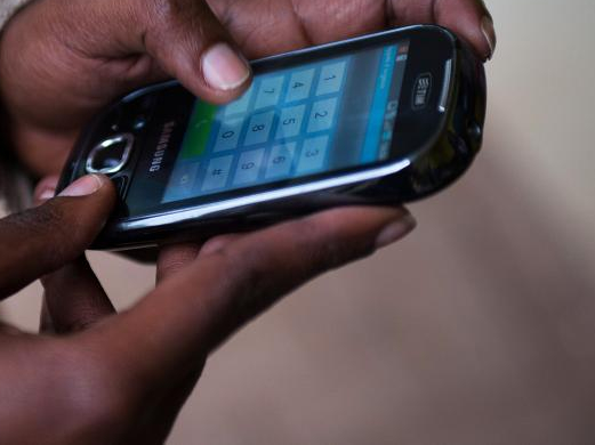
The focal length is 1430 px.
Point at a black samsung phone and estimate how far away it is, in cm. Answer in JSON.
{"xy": [289, 137], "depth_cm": 34.0}
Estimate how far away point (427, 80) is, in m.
0.33
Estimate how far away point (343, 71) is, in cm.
35.1
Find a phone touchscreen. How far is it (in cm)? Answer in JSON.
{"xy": [292, 124], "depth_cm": 34.4}
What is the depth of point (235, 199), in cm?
32.6
